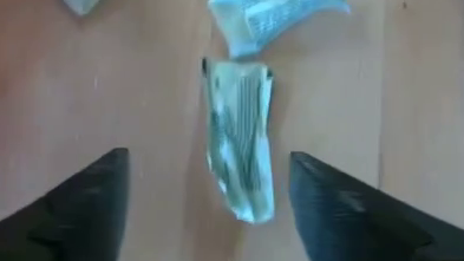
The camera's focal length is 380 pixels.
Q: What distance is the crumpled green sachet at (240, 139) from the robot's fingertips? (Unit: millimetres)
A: About 43 millimetres
